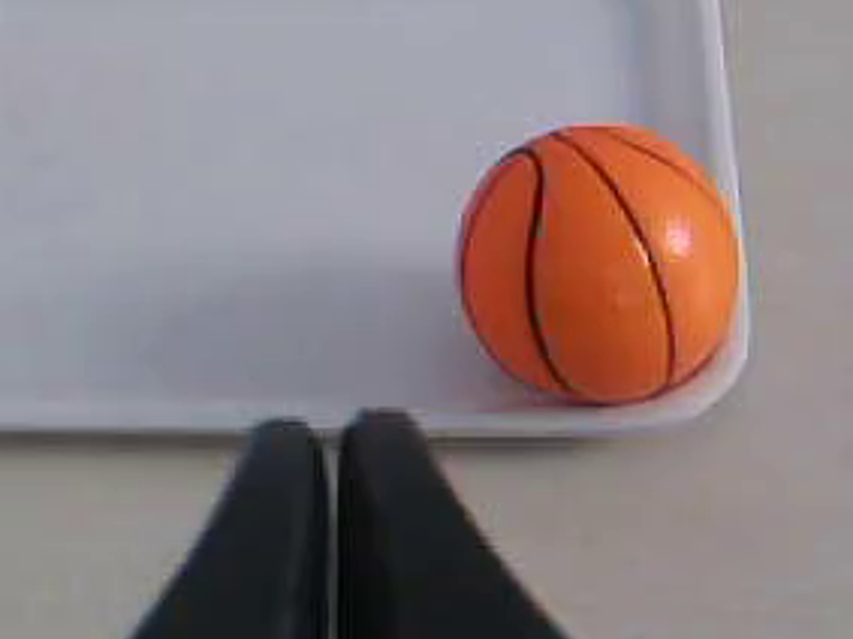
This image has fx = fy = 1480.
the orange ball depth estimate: 0.298 m
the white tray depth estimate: 0.421 m
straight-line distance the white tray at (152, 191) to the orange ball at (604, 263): 0.162 m
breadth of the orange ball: 0.058 m
